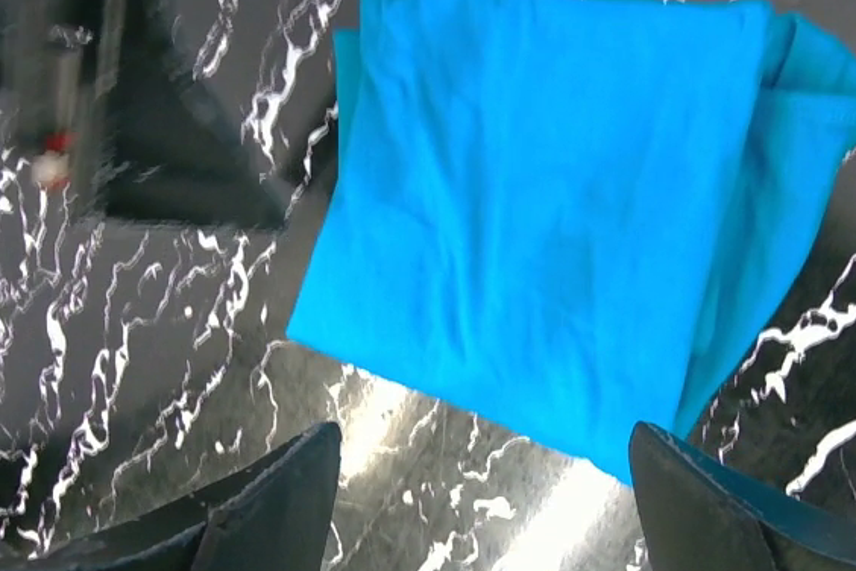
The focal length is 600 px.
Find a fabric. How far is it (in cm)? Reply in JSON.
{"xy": [583, 190], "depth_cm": 27.3}
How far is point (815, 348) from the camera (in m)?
0.275
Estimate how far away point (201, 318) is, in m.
0.381
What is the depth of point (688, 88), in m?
0.259
